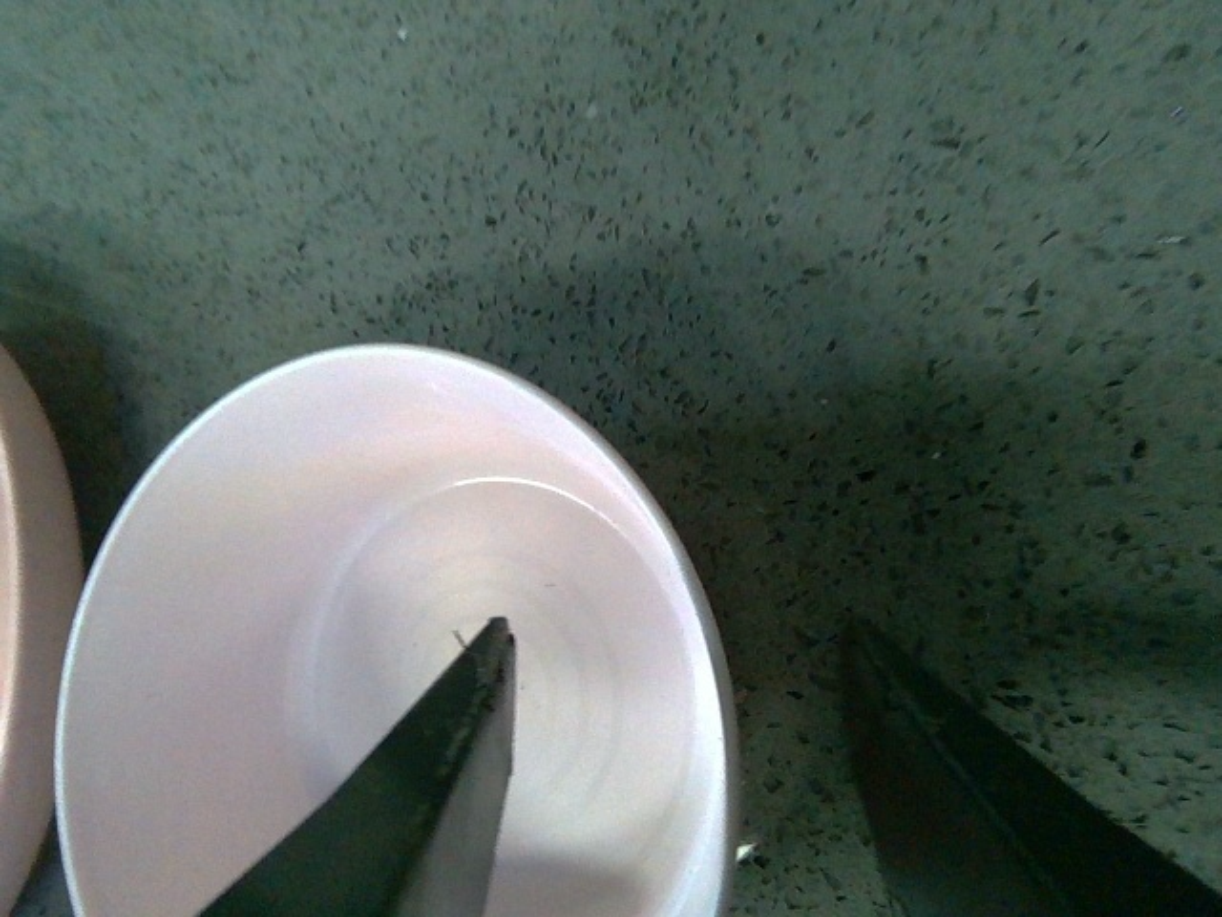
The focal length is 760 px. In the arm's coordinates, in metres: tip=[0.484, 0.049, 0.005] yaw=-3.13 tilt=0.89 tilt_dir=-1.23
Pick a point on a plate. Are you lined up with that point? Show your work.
Plate: at (41, 543)
Spot straight below the gripper: (730, 655)
Offset right in the picture ≈ -0.158 m
Offset up in the picture ≈ 0.026 m
Picture right, in the arm's axes = (cos(yaw), sin(yaw)) = (cos(-3.13), sin(-3.13)) = (-1.000, -0.012)
Picture up, in the arm's axes = (-sin(yaw), cos(yaw)) = (0.012, -1.000)
Move = offset right × picture right + offset up × picture up = -0.158 × (-1.000, -0.012) + 0.026 × (0.012, -1.000) = (0.158, -0.024) m
Target = tip + move = (0.484, 0.049) + (0.158, -0.024) = (0.642, 0.025) m
Length of the move = √(0.158² + (-0.024)²) = 0.160 m
Lined up (within 0.02 m)? 0.160 ≥ 0.02, so no
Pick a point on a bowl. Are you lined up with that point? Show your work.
Bowl: at (384, 497)
Spot straight below the gripper: (730, 655)
Offset right in the picture ≈ -0.067 m
Offset up in the picture ≈ 0.031 m
Picture right, in the arm's axes = (cos(yaw), sin(yaw)) = (cos(-3.13), sin(-3.13)) = (-1.000, -0.012)
Picture up, in the arm's axes = (-sin(yaw), cos(yaw)) = (0.012, -1.000)
Move = offset right × picture right + offset up × picture up = -0.067 × (-1.000, -0.012) + 0.031 × (0.012, -1.000) = (0.067, -0.030) m
Target = tip + move = (0.484, 0.049) + (0.067, -0.030) = (0.551, 0.019) m
Length of the move = √(0.067² + (-0.030)²) = 0.073 m
Lined up (within 0.02 m)? 0.073 ≥ 0.02, so no
